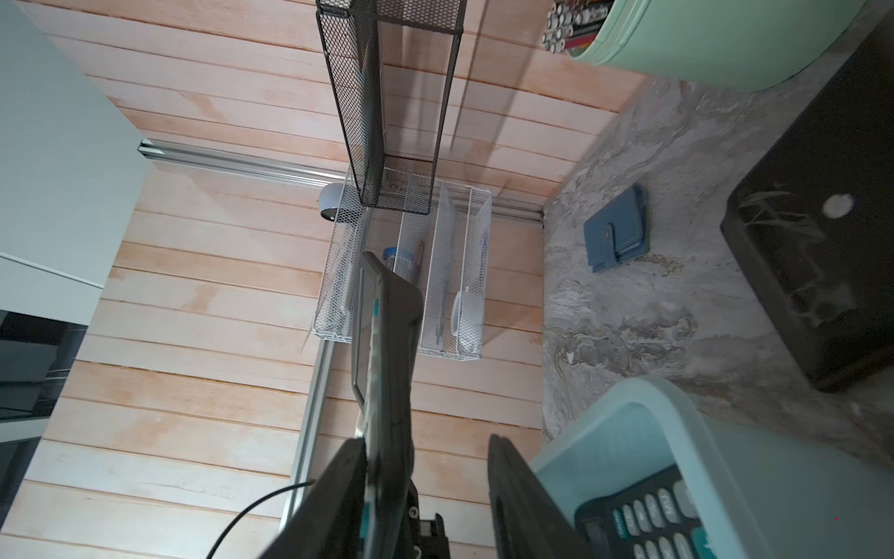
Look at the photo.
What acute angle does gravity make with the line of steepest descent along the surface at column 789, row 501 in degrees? 18 deg
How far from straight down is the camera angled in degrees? 85 deg
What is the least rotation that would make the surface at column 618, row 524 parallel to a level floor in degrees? 4 deg
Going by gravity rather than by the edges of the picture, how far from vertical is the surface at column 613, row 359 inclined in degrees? 90 deg
